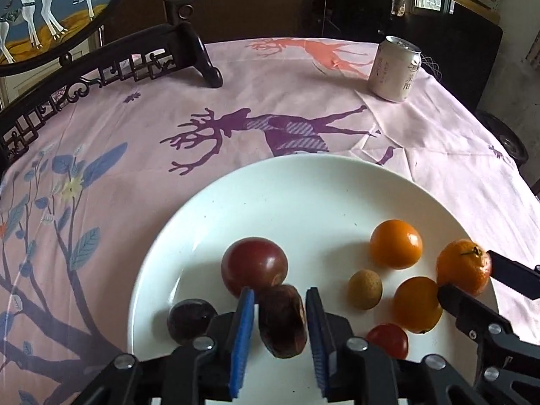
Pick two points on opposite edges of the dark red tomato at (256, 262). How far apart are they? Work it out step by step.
True size: about 3.9 cm
Edge pixels: (221, 275), (285, 253)
Size in pixels = sqrt((285 - 221)^2 + (275 - 253)^2) = 68 px
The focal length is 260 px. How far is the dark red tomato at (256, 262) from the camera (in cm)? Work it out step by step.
Depth = focal length * true size / size in pixels = 260 * 3.9 / 68 = 14.9 cm
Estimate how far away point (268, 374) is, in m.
0.143
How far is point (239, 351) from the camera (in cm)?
7.4
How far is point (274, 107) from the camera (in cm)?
28.7
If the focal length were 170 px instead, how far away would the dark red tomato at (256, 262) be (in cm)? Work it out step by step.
Depth = focal length * true size / size in pixels = 170 * 3.9 / 68 = 9.8 cm
